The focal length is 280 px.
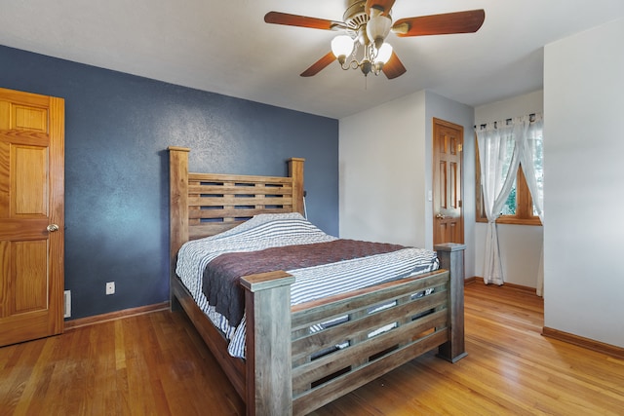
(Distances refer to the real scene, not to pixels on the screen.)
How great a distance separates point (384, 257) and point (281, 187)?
2.03 metres

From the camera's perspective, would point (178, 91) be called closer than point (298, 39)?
No

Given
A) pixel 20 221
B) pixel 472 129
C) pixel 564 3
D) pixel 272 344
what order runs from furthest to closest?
pixel 472 129 > pixel 20 221 > pixel 564 3 > pixel 272 344

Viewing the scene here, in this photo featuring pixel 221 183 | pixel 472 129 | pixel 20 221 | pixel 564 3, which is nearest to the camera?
pixel 564 3

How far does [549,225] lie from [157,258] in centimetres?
368

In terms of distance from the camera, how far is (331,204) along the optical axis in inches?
172

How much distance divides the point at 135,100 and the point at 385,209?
3073 mm

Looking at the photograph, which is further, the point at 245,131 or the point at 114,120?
the point at 245,131

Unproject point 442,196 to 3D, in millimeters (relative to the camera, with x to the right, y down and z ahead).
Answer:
(1603, -144, 3502)

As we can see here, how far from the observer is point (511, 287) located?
3.61 metres

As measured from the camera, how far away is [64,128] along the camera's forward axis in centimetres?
249

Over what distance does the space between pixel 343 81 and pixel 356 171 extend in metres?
1.44

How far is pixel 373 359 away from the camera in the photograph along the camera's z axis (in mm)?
1630

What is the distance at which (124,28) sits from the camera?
2.09 meters

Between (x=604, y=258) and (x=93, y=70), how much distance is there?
15.0 feet

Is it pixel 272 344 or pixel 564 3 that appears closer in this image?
pixel 272 344

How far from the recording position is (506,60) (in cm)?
259

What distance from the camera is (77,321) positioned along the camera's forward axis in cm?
258

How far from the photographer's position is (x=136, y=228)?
287 centimetres

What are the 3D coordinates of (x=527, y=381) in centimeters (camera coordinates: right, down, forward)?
(133, 107, 175)

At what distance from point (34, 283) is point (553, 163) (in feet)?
14.3

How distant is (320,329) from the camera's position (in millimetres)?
1408

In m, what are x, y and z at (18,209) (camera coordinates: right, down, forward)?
(-2.33, 0.02, 2.26)
